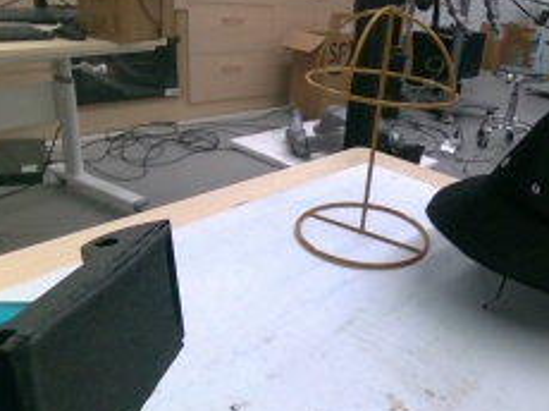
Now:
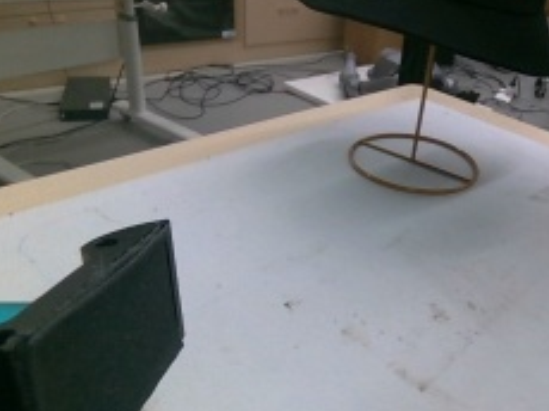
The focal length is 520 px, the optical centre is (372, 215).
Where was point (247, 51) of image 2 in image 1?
[190, 108]
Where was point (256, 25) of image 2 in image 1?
[200, 82]
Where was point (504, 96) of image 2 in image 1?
[449, 148]
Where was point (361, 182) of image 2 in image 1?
[309, 259]
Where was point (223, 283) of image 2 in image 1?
[161, 387]
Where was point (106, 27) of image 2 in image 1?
[40, 90]
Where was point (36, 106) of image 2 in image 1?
out of view
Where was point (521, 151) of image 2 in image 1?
hidden
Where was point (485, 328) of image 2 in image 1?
out of view
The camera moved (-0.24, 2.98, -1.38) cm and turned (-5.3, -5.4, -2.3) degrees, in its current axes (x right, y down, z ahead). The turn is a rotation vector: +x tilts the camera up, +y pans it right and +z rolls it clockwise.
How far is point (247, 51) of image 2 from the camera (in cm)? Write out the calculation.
Match in image 1: (190, 108)
Lens distortion: small
Without the rotation = (190, 108) rotated by (5.3, 5.4, 2.3) degrees = (245, 54)
Disparity in y = 54 - 51 = 3 px, too small to triangulate
Depth by eye ≈ 298.8 cm
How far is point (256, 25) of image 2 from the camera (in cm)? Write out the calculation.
Match in image 1: (200, 82)
Lens distortion: small
Without the rotation = (200, 82) rotated by (5.3, 5.4, 2.3) degrees = (255, 28)
Disparity in y = 28 - 25 = 3 px, too small to triangulate
Depth by eye ≈ 295.3 cm
